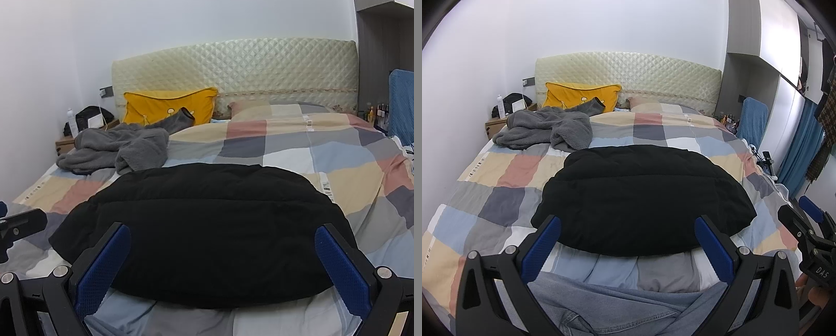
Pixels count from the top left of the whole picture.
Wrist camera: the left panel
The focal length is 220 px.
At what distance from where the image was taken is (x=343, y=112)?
1258 mm

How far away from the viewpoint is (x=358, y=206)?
0.47m

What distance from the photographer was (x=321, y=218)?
32.7cm

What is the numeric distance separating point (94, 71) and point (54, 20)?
0.64 metres

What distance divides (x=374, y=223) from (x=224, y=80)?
47.34 inches

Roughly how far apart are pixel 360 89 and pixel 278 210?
1.38m

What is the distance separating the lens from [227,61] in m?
1.29

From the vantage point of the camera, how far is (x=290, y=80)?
1249mm

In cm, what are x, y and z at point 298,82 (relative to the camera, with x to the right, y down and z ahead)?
(57.3, -54.5, 124.1)

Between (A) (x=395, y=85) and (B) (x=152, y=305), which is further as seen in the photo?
(A) (x=395, y=85)

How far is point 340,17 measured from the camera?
3.408 feet

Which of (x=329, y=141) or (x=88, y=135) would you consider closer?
(x=329, y=141)

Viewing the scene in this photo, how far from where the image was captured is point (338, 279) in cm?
8.2

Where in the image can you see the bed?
(191,150)

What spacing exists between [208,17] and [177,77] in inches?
18.87

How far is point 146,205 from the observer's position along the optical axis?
38.7cm

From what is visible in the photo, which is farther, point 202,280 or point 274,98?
point 274,98

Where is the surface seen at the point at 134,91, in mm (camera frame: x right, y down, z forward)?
(-532, -549, 1465)
